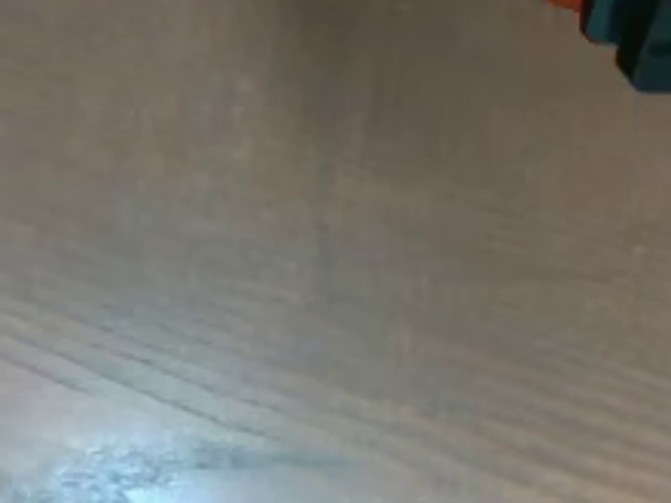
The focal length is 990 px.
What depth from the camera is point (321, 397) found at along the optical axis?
35.1 centimetres

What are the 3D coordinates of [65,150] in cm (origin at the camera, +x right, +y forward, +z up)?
(-9.4, 34.6, 3.5)

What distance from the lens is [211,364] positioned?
0.349 metres

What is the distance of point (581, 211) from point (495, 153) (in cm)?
3.7

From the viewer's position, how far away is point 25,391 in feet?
1.133

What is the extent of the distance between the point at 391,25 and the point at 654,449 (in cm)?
18.0

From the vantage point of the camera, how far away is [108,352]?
34.7cm

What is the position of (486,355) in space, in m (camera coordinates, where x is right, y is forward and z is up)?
(0.054, 0.355, -0.037)

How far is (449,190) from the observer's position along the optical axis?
0.354 m

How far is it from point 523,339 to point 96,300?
152 mm

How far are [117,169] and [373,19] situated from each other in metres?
0.104

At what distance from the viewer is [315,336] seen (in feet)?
1.152

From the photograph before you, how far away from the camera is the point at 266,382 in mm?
350

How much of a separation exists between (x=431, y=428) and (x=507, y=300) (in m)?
0.053

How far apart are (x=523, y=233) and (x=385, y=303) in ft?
0.181

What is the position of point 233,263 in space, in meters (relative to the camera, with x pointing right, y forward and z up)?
(-0.036, 0.349, -0.004)

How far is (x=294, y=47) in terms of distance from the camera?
0.350m

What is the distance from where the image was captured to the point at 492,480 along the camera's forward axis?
1.165 ft
